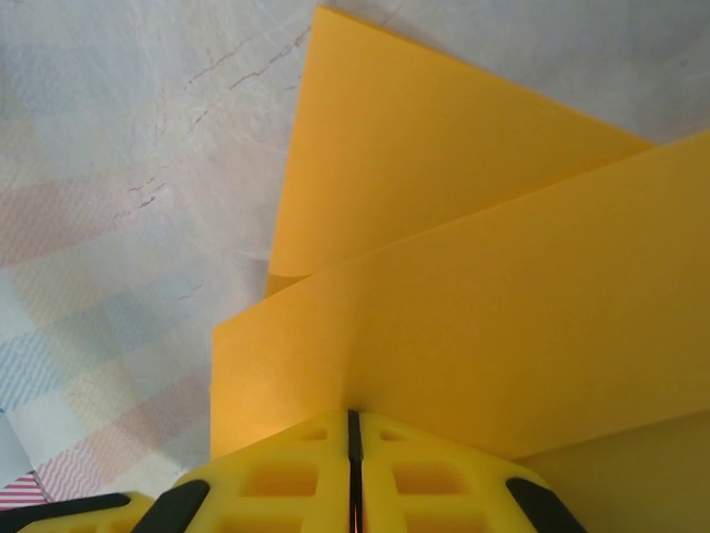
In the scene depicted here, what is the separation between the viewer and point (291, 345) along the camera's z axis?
0.09 metres

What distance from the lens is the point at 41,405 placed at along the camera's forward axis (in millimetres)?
332

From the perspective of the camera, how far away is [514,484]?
0.06m

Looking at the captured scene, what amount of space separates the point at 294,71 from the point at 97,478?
338mm

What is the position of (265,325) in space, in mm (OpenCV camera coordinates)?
(-18, 12, 93)

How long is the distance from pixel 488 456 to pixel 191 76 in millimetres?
87

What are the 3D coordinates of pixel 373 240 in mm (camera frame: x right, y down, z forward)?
(4, -4, 70)

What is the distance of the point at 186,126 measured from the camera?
0.09 metres

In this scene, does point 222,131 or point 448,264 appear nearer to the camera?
point 448,264

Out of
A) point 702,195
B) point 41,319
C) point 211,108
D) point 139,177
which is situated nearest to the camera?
point 702,195

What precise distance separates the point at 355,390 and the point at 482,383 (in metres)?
0.03

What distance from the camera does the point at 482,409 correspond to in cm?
6.8

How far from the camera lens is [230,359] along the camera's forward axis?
10.6 cm

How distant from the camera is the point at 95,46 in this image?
0.10m

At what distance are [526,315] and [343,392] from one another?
0.04 meters

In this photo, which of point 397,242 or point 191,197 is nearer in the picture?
point 397,242

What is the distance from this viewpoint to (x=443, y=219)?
6.1 cm
